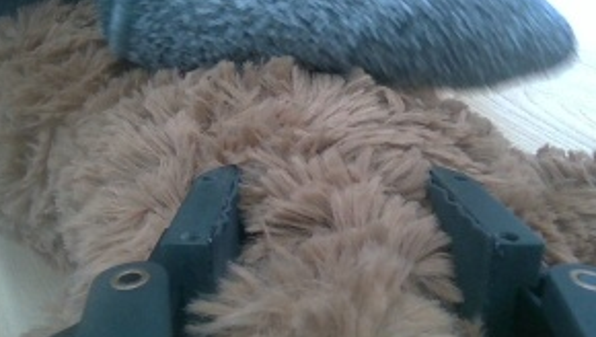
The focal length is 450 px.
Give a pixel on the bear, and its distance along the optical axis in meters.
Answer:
(329, 270), 0.074 meters

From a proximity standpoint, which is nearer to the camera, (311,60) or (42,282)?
(311,60)

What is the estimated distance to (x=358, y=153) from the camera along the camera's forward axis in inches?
3.75

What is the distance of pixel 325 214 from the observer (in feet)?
0.28

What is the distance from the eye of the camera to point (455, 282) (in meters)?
0.08

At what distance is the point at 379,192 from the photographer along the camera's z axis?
88 mm

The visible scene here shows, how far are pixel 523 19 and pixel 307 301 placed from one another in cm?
11.7

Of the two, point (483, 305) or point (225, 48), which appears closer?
point (483, 305)

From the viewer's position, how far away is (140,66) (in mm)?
146

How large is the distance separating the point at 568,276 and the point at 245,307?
0.160 ft

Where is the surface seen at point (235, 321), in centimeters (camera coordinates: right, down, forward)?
(-1.0, 2.3, 6.7)

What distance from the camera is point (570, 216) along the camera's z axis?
99 mm

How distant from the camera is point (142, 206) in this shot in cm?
9.8

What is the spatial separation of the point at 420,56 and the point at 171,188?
0.08 meters

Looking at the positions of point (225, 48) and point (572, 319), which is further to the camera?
point (225, 48)

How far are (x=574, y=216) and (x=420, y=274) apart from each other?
4.6 centimetres

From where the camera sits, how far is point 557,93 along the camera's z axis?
26.2 centimetres

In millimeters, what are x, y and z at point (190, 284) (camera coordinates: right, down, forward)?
(-17, 19, 71)
